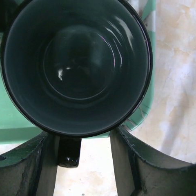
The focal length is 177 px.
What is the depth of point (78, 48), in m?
0.12
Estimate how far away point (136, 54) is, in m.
0.10
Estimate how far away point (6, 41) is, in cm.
9.2
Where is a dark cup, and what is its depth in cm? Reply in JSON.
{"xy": [76, 65], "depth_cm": 12.1}
